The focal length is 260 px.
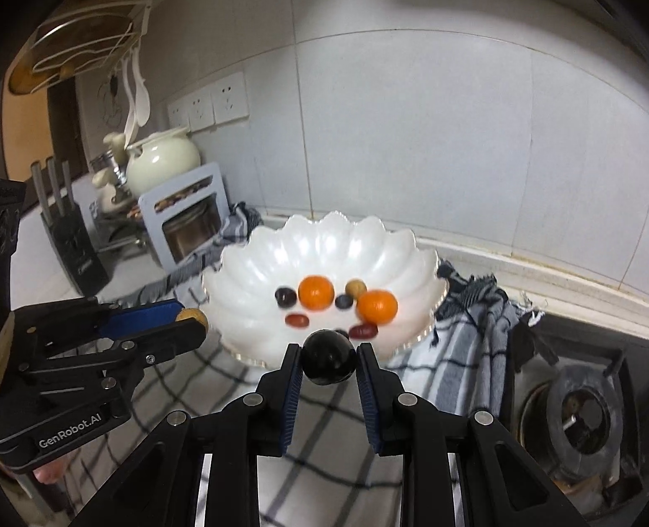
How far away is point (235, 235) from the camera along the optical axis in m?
0.463

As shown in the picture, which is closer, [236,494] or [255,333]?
[236,494]

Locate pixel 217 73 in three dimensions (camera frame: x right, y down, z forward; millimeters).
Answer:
(-203, -364, 361)

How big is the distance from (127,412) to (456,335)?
29.0 centimetres

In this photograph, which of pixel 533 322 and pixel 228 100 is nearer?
pixel 533 322

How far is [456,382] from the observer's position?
21.1 centimetres

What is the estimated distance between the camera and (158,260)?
456mm

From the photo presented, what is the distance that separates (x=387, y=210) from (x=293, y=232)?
5.91 inches

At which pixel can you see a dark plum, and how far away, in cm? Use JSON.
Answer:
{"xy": [329, 356], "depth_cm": 10.7}

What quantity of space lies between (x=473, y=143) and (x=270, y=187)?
13.93 inches

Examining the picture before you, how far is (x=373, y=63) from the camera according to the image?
26.9 cm

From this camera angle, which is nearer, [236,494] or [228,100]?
[236,494]

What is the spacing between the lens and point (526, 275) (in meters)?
0.308

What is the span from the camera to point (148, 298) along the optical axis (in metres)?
0.363

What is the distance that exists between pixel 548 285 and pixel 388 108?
0.360 metres

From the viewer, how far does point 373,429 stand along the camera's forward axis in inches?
2.74

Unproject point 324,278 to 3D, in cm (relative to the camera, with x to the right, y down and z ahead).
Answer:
(0.1, 1.8, 31.7)

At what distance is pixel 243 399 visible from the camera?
0.074 m
